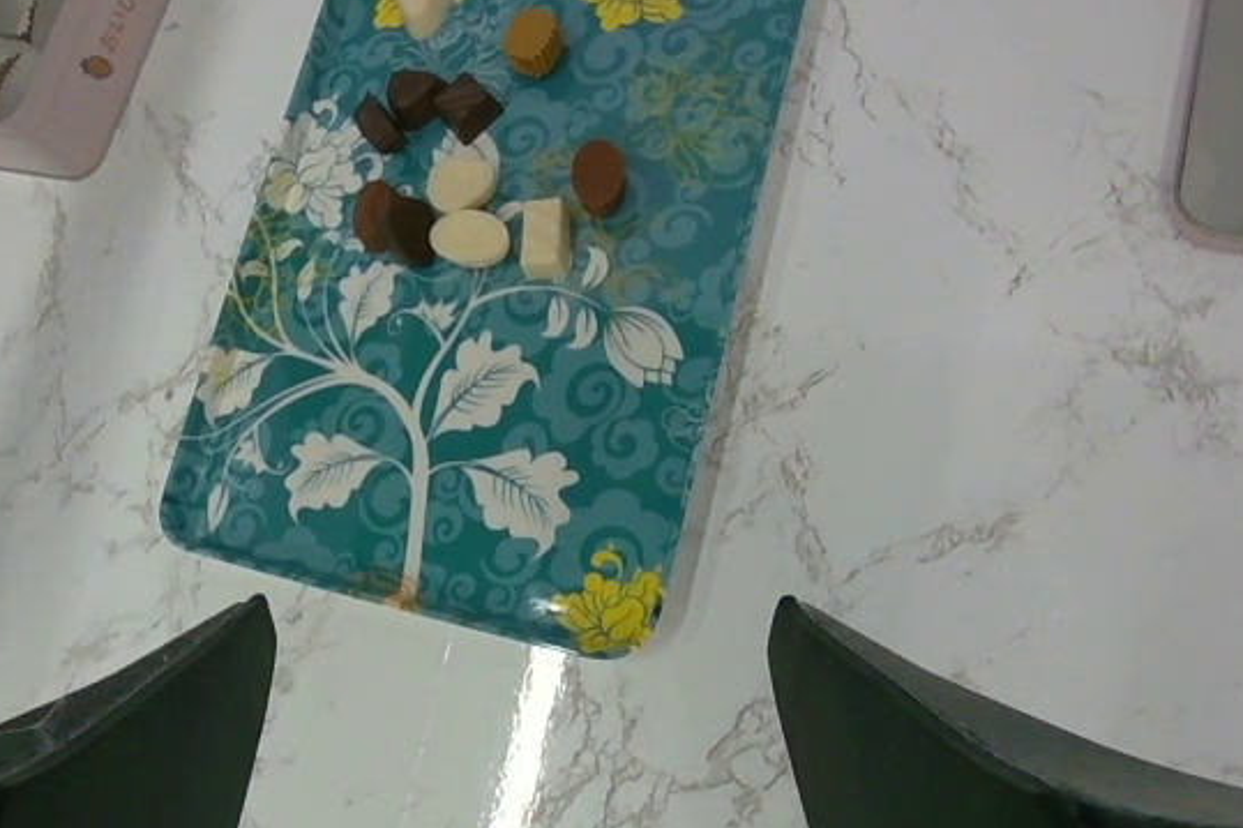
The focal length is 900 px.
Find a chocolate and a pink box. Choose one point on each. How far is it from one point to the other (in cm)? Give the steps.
Chocolate: at (469, 107), depth: about 44.7 cm
Pink box: at (58, 134), depth: about 53.2 cm
Difference across the image: about 25.2 cm
Depth difference = 53.2 - 44.7 = 8.5 cm
Total distance = sqrt(difference across the image^2 + depth difference^2) = sqrt(25.2^2 + 8.5^2) = 26.6 cm
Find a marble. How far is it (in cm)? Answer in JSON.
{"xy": [990, 446], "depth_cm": 34.9}
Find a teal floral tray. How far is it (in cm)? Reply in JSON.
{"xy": [448, 441], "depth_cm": 42.5}
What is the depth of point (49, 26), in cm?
56.1
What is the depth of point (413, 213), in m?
0.445
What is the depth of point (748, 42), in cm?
42.0
